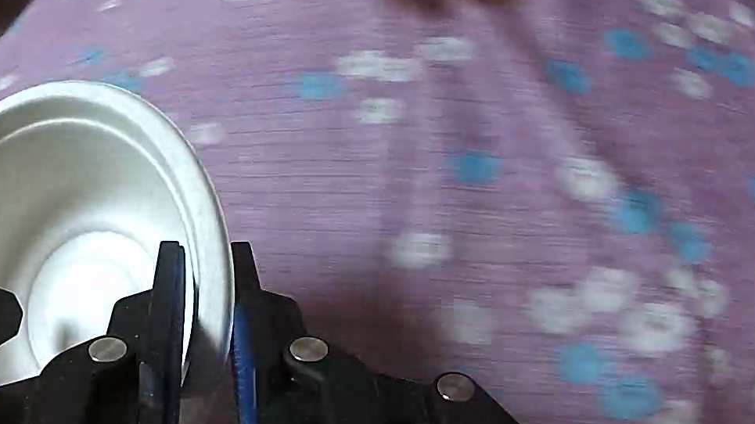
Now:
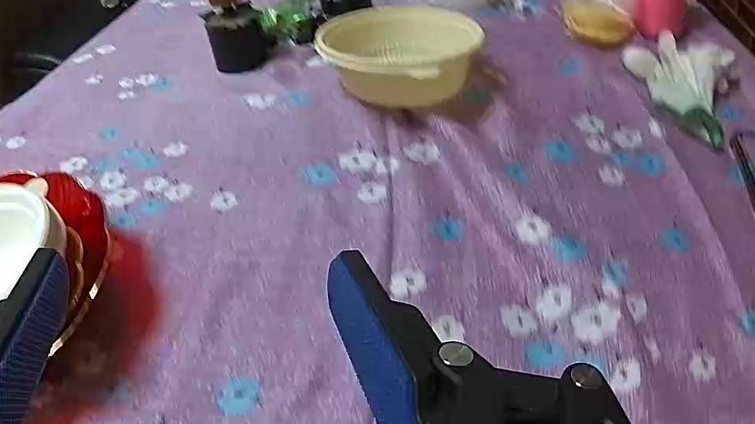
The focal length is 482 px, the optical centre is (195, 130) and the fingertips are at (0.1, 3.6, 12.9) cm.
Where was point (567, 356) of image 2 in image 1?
[614, 369]
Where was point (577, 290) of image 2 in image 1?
[638, 276]
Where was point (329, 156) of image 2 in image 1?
[327, 62]
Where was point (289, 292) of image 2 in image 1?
[282, 259]
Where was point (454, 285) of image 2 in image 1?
[479, 253]
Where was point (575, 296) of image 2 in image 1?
[634, 283]
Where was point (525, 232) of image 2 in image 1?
[574, 181]
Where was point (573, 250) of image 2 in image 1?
[639, 213]
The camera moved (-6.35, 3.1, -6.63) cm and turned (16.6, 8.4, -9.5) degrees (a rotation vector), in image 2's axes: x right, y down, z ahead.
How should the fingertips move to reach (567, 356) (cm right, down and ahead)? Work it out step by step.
Match in image 1: (614, 369)
Lens distortion: too large to triangulate
Depth ≈ 16.3 cm
Right of the camera ≈ 18.2 cm
Down from the camera ≈ 11.1 cm
Offset = (right, down, depth) - fingertips = (18.2, 11.1, 16.3) - (0.1, 3.6, 12.9) = (18.1, 7.5, 3.4) cm
Would the fingertips close on that exact spot? no
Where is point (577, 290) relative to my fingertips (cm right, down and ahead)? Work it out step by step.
Match in image 1: (638, 276)
Lens distortion: noticeable, but triangulation still works here
With the camera's turn undone = (638, 276) rotated by (-16.6, -8.4, 9.5) degrees = (537, 491)
Shift in y = 491 - 290 = 201 px
Pixels from centre = 491 - 130 = 361 px
Depth = (focal length · move down - pixels from centre · move ahead) / shift = (482 · 3.1 - 361 · (-6.63)) / 201 = (1494.2 - (-2393.43)) / 201 = 3887.63 / 201 = 19.3 cm
Right of the camera ≈ 21.2 cm
Down from the camera ≈ 8.9 cm
Offset = (right, down, depth) - fingertips = (21.2, 8.9, 19.3) - (0.1, 3.6, 12.9) = (21.1, 5.3, 6.4) cm
Would the fingertips close on that exact spot? no
